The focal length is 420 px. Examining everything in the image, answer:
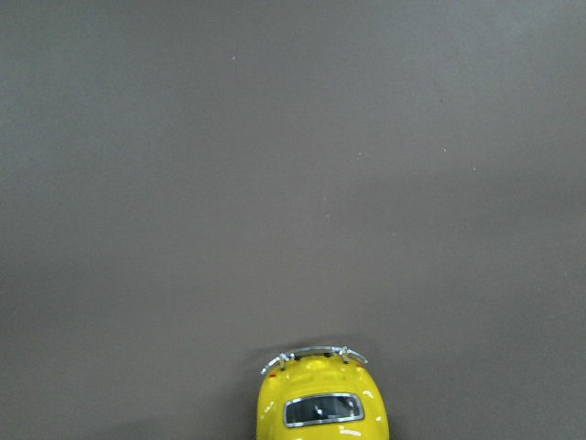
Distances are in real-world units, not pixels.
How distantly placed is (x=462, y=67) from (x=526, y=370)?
169 mm

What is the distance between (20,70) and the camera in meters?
0.249

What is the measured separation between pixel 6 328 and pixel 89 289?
0.038 metres

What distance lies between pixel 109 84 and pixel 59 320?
0.134m

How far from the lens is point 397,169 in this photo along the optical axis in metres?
0.217

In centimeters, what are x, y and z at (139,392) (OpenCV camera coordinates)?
(-6.3, 7.1, 17.2)

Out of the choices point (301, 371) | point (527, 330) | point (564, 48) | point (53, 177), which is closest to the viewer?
point (301, 371)

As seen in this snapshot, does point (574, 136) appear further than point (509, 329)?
Yes

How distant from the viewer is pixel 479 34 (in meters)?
0.260

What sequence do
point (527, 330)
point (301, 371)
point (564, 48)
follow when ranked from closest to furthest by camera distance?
point (301, 371) < point (527, 330) < point (564, 48)

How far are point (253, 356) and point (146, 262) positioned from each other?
66 millimetres

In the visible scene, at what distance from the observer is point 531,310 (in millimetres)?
186

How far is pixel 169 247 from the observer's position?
0.656ft

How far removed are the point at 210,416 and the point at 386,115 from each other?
17.2 centimetres

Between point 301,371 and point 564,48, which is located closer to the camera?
point 301,371

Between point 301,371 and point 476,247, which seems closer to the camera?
point 301,371

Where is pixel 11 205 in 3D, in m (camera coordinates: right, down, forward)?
(-0.141, -0.006, 0.211)

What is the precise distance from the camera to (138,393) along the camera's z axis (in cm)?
17.2

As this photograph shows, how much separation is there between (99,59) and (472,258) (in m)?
0.236

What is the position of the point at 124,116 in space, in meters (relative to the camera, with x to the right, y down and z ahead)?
(-0.093, -0.056, 0.233)

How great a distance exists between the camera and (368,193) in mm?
211

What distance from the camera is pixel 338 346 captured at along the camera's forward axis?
178 millimetres

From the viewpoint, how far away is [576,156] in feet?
0.732
